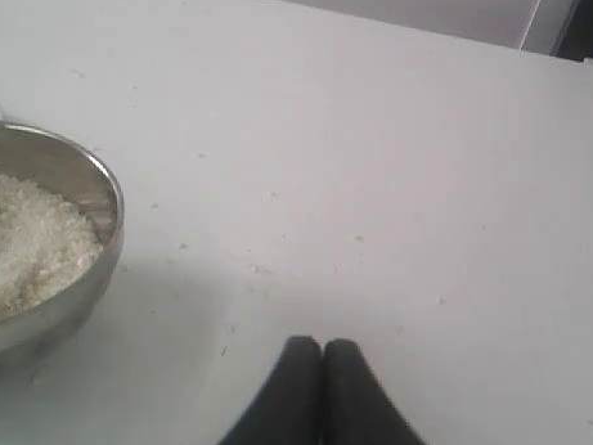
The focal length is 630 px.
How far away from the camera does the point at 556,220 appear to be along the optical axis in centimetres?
46.2

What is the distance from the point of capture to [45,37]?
0.574 m

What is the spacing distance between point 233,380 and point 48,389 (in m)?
0.084

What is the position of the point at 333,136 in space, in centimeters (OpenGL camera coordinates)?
(3.0, 6.9, -51.0)

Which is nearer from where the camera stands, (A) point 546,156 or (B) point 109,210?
(B) point 109,210

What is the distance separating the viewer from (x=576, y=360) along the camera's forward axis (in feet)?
1.165

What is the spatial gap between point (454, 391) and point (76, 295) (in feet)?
0.629

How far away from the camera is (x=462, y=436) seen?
1.005 ft

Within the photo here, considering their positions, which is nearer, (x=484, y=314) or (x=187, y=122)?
(x=484, y=314)

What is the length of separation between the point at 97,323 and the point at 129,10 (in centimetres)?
42.1

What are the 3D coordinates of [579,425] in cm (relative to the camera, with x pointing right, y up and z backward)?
(14.4, -10.3, -32.1)

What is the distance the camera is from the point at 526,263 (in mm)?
418

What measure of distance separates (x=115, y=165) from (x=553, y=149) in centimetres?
36.5

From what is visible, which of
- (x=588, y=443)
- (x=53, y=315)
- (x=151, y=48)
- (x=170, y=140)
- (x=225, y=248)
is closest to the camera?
(x=53, y=315)

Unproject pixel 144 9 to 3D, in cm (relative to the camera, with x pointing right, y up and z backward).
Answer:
(-15.5, 21.8, -65.8)

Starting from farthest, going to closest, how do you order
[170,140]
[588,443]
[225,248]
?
[170,140]
[225,248]
[588,443]

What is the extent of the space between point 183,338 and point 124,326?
0.102 feet

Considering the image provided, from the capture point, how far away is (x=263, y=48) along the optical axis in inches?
24.59

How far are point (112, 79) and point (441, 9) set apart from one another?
26.93 inches

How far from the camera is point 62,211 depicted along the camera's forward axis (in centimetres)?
30.8

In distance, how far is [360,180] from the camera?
46.6 centimetres

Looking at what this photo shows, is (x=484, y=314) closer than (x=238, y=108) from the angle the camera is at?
Yes

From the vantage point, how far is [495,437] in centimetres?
30.8
